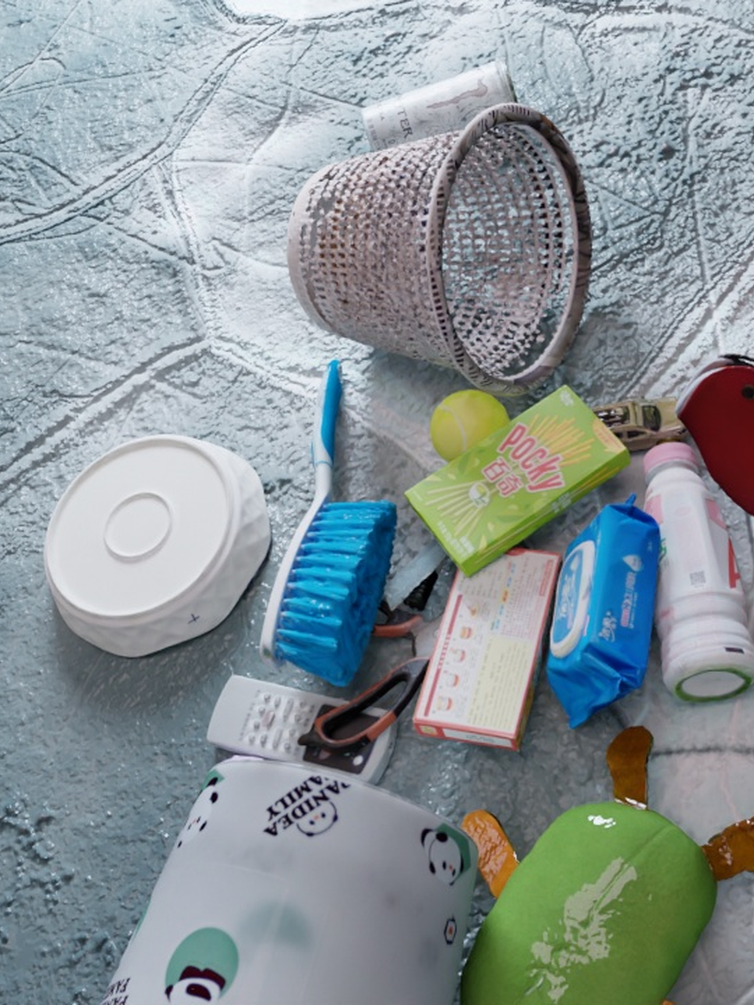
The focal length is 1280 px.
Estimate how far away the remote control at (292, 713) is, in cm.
98.1
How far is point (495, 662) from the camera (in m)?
0.932
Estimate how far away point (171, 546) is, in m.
1.067
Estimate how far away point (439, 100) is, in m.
1.190
